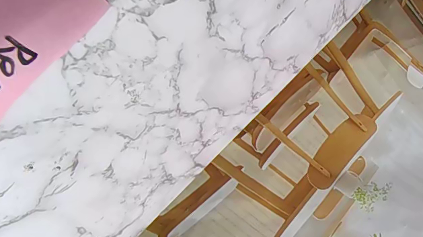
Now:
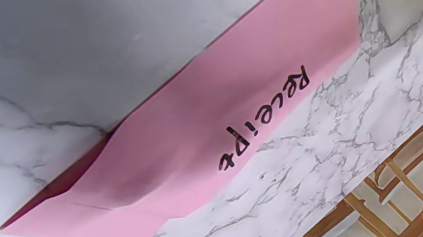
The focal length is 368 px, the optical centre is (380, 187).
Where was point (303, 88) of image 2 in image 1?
[30, 63]
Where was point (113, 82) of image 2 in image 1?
out of view
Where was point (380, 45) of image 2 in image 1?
[152, 2]
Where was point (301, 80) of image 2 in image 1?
[19, 54]
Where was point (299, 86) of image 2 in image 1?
[20, 61]
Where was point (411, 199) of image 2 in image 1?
[294, 161]
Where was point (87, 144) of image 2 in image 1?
out of view
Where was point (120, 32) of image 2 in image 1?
out of view
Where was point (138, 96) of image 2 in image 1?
out of view
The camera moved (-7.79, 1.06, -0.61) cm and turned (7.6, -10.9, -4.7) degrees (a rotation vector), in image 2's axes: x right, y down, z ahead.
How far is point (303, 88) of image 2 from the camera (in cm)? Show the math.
Match in image 1: (30, 63)
Lens distortion: too large to triangulate
Depth ≈ 20.5 cm
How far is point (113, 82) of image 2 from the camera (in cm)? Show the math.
Match in image 1: out of view, so can't triangulate
Depth ≈ 11.6 cm
